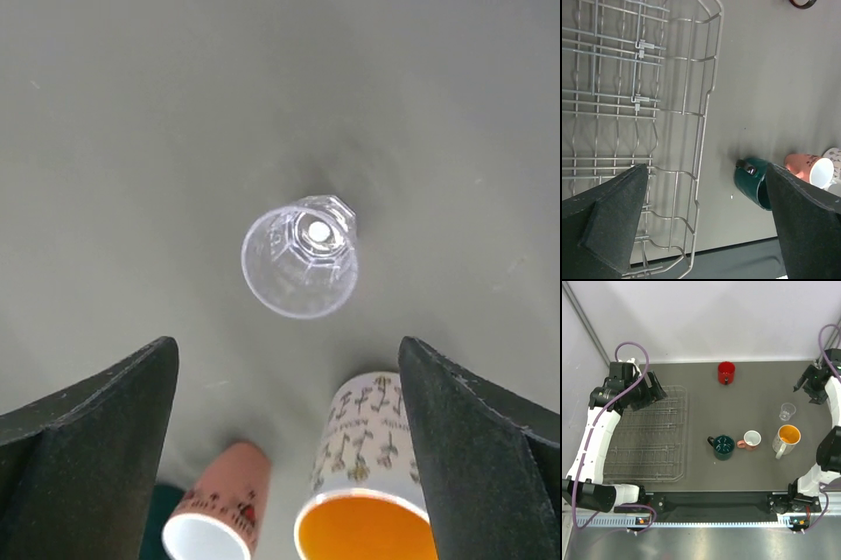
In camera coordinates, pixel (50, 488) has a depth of 7.3 cm.
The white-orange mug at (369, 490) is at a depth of 23.2 cm.
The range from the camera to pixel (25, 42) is 31.9 cm.
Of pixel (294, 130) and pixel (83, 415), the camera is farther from pixel (294, 130).
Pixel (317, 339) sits 34.4 cm from the camera.
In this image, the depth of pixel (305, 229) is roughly 31.3 cm.
